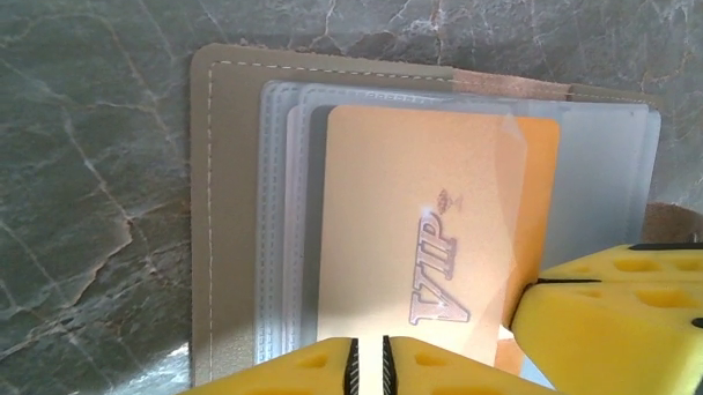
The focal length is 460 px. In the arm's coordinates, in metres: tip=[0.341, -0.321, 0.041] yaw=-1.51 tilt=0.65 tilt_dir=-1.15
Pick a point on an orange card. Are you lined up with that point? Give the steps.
Orange card: at (406, 211)
Spot straight below the gripper: (345, 336)
Offset right in the picture: about 0.013 m
Offset up in the picture: about 0.027 m
Picture right, in the arm's axes = (cos(yaw), sin(yaw)) = (cos(-1.51), sin(-1.51)) = (0.061, -0.998)
Picture up, in the arm's axes = (-sin(yaw), cos(yaw)) = (0.998, 0.061)
Move = offset right * picture right + offset up * picture up = 0.013 * (0.061, -0.998) + 0.027 * (0.998, 0.061) = (0.028, -0.011) m
Goal = tip + move = (0.341, -0.321) + (0.028, -0.011) = (0.369, -0.332) m
Distance to move = sqrt(0.028^2 + (-0.011)^2) = 0.030 m
Lined up (within 0.02 m)? 0.030 >= 0.02, so no
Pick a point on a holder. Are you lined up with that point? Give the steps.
Holder: at (226, 211)
Spot straight below the gripper: (345, 336)
Offset right in the picture: about -0.020 m
Offset up in the picture: about 0.029 m
Picture right, in the arm's axes = (cos(yaw), sin(yaw)) = (cos(-1.51), sin(-1.51)) = (0.061, -0.998)
Picture up, in the arm's axes = (-sin(yaw), cos(yaw)) = (0.998, 0.061)
Move = offset right * picture right + offset up * picture up = -0.020 * (0.061, -0.998) + 0.029 * (0.998, 0.061) = (0.028, 0.022) m
Goal = tip + move = (0.341, -0.321) + (0.028, 0.022) = (0.369, -0.299) m
Distance to move = sqrt(0.028^2 + 0.022^2) = 0.036 m
Lined up (within 0.02 m)? 0.036 >= 0.02, so no
